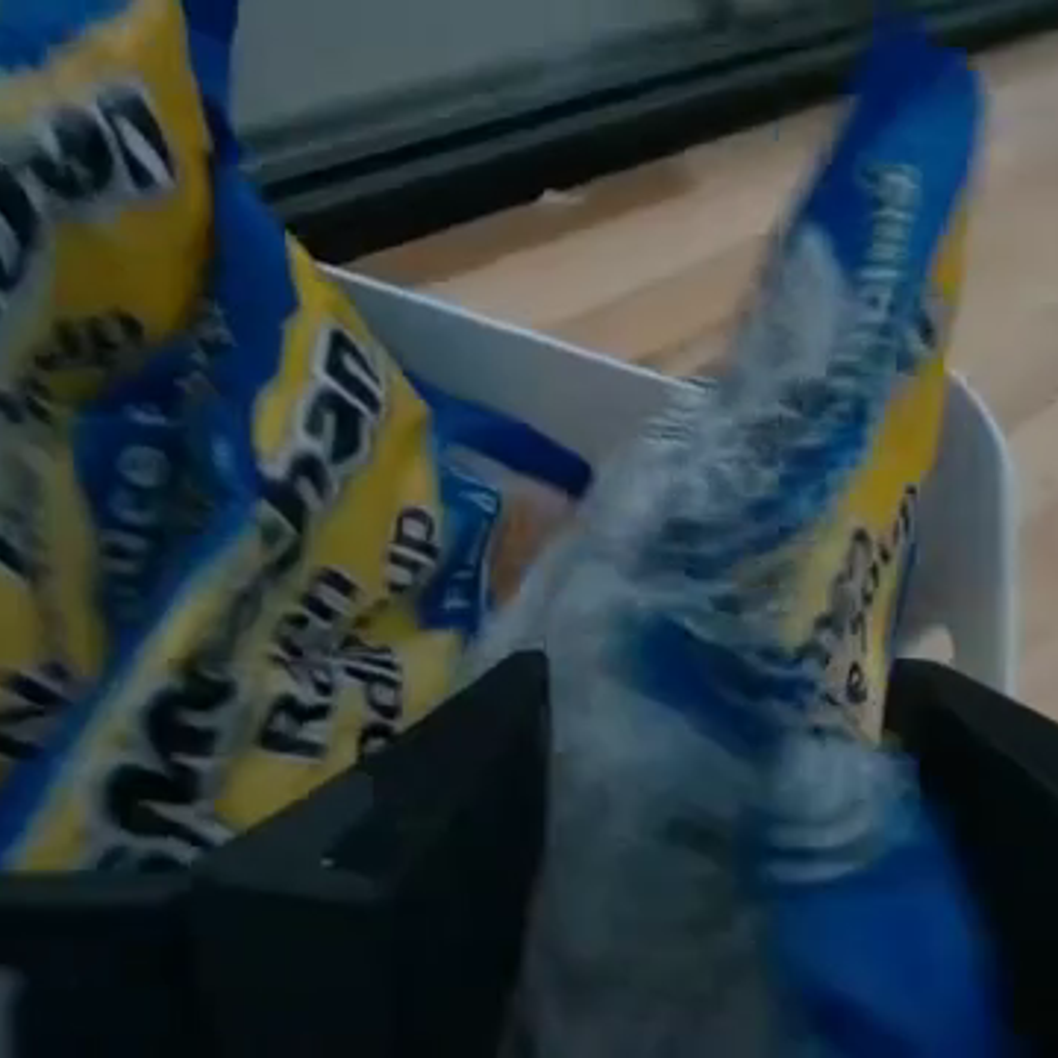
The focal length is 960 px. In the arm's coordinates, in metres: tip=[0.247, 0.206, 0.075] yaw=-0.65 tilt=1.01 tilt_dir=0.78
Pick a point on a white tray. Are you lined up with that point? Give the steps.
White tray: pixel (562, 386)
Spot straight below the gripper: (733, 703)
Gap right in the picture ≈ -0.019 m
Gap up in the picture ≈ 0.083 m
Picture right, in the arm's axes = (cos(yaw), sin(yaw)) = (cos(-0.65), sin(-0.65)) = (0.796, -0.605)
Picture up, in the arm's axes = (-sin(yaw), cos(yaw)) = (0.605, 0.796)
Move = gap right * picture right + gap up * picture up = -0.019 * (0.796, -0.605) + 0.083 * (0.605, 0.796) = (0.035, 0.078) m
Goal = tip + move = (0.247, 0.206) + (0.035, 0.078) = (0.282, 0.284) m
Length of the move = sqrt(0.035^2 + 0.078^2) = 0.085 m
Lined up (within 0.02 m)? 0.085 >= 0.02, so no
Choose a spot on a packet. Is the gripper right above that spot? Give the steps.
Packet: pixel (321, 603)
Spot straight below the gripper: (733, 703)
Gap right in the picture ≈ -0.053 m
Gap up in the picture ≈ 0.028 m
Picture right, in the arm's axes = (cos(yaw), sin(yaw)) = (cos(-0.65), sin(-0.65)) = (0.796, -0.605)
Picture up, in the arm's axes = (-sin(yaw), cos(yaw)) = (0.605, 0.796)
Move = gap right * picture right + gap up * picture up = -0.053 * (0.796, -0.605) + 0.028 * (0.605, 0.796) = (-0.025, 0.054) m
Goal = tip + move = (0.247, 0.206) + (-0.025, 0.054) = (0.222, 0.260) m
Length of the move = sqrt((-0.025)^2 + 0.054^2) = 0.060 m
Lined up (within 0.02 m)? 0.060 >= 0.02, so no
